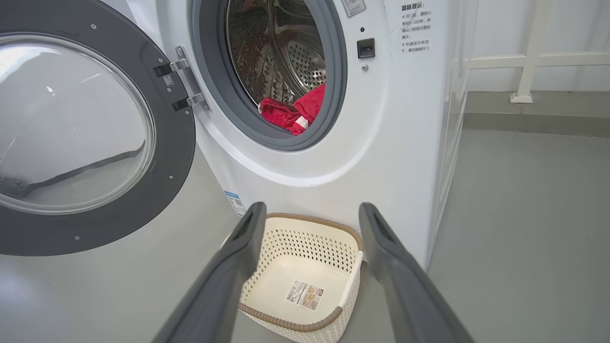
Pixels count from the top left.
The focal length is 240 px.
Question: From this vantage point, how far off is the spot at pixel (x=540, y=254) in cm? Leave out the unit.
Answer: 47.4

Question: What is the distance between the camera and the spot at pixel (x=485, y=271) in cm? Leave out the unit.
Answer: 47.6

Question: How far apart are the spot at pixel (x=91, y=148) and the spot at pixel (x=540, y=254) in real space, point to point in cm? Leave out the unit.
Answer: 92.4

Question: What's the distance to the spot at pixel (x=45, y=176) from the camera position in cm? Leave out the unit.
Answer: 38.9

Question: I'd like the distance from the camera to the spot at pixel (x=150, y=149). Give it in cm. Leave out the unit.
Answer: 47.2

